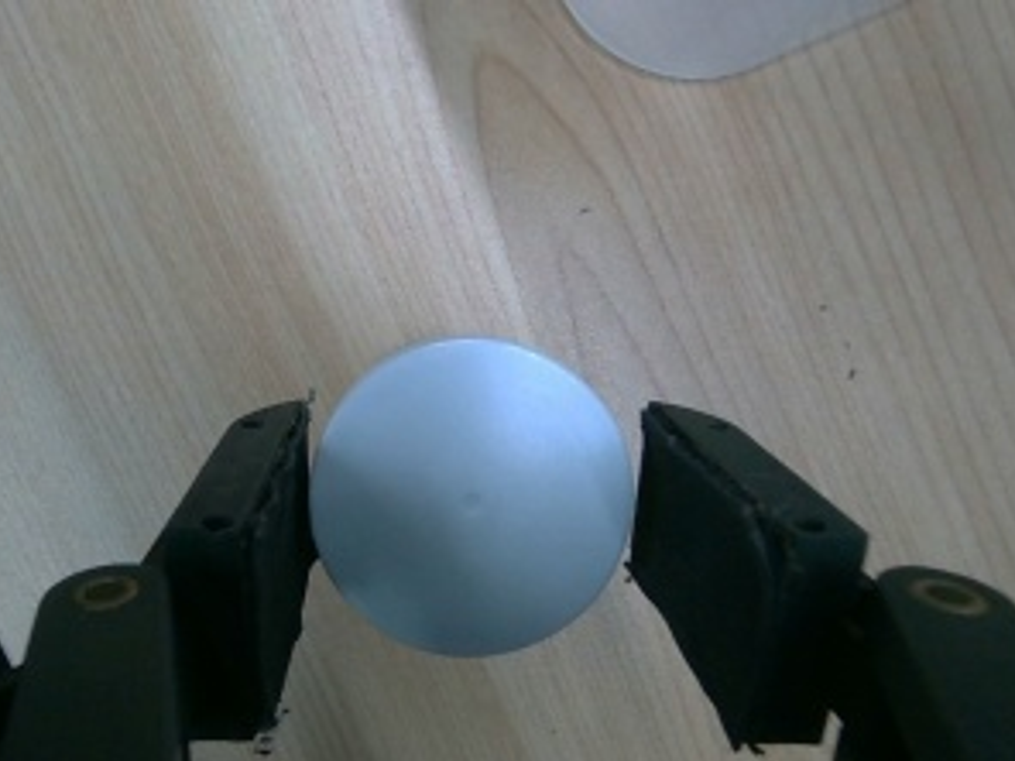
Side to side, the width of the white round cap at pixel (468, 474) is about 1.5 inches.
